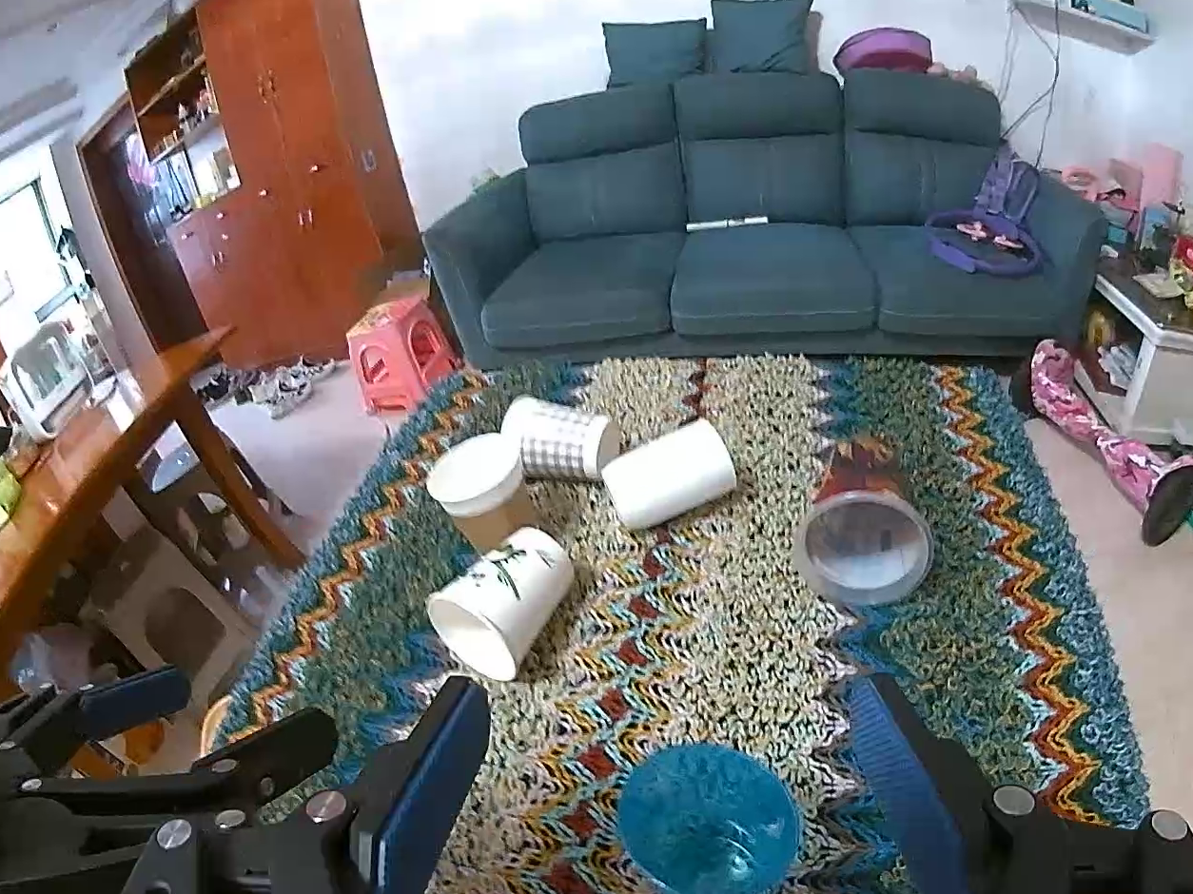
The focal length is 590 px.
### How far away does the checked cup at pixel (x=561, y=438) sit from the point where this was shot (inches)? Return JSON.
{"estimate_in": 18.4}

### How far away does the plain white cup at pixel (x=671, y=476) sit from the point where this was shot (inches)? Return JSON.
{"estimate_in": 16.9}

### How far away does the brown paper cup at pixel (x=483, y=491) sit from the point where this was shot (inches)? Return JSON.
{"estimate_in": 15.3}

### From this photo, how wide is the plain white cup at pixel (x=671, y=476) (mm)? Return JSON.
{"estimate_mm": 60}

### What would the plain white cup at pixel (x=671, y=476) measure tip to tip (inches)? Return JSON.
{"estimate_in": 3.7}

